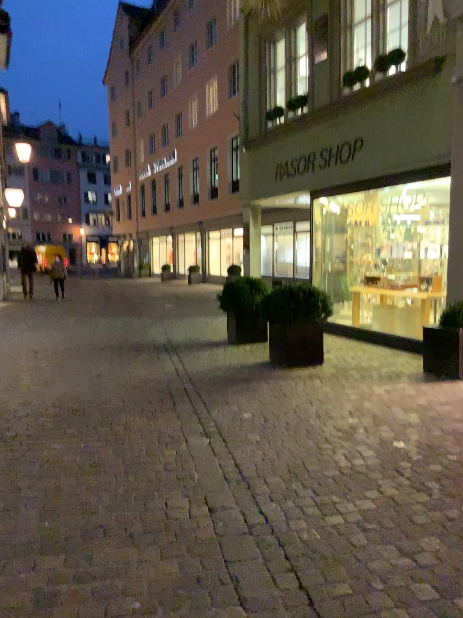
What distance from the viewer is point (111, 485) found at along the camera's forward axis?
2.85 meters

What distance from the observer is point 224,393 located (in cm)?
478

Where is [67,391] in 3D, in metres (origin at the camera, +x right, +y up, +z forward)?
(-1.53, -0.83, 4.79)

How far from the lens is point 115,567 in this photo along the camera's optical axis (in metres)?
2.11

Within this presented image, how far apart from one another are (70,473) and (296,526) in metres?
1.37

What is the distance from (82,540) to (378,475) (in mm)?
1684

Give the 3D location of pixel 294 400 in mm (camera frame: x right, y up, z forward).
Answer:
(565, -873, 4531)

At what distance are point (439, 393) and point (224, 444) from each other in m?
2.25

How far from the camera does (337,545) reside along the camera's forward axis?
90.2 inches

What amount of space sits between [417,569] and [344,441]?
1.43 metres

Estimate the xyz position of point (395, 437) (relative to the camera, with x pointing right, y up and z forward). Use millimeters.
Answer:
(1159, -946, 3590)

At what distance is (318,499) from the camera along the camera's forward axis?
271cm

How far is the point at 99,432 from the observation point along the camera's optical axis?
371 cm

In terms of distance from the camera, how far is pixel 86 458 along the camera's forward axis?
3209mm

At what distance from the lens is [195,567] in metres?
2.13

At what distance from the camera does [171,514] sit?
255 centimetres

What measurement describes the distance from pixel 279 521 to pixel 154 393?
97.4 inches
